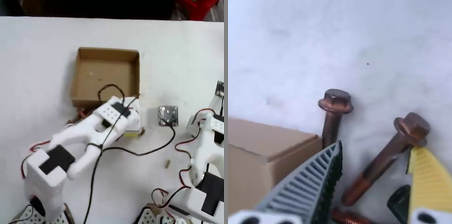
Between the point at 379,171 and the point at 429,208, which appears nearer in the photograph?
the point at 429,208

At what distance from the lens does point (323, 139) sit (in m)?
0.137

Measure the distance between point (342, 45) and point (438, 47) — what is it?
0.053 metres

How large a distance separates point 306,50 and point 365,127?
0.200 ft

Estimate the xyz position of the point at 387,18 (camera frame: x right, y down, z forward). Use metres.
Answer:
(0.026, -0.051, 0.114)

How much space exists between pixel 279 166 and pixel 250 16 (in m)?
0.100

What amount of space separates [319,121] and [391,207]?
0.226 ft

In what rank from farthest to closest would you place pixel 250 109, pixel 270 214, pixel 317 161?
pixel 250 109, pixel 317 161, pixel 270 214

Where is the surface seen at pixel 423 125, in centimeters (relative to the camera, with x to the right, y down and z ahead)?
(4.4, 0.7, 10.8)

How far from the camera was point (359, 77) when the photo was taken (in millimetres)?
125

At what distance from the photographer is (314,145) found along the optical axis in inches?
5.34

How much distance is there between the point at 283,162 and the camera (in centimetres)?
11.9

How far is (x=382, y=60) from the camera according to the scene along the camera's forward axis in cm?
11.8

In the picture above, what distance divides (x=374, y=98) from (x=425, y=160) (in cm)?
4.4

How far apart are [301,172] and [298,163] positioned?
0.027 metres

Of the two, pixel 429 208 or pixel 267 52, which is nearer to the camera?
pixel 429 208

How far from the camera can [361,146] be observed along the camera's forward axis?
13.1cm

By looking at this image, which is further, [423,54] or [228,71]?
[228,71]

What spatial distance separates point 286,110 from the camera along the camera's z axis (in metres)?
0.147

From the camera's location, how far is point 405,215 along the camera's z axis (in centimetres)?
11.7

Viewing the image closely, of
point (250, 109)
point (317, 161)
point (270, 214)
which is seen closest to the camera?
point (270, 214)

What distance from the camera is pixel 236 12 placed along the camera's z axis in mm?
148

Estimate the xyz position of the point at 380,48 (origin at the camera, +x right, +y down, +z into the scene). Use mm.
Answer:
(23, -36, 118)
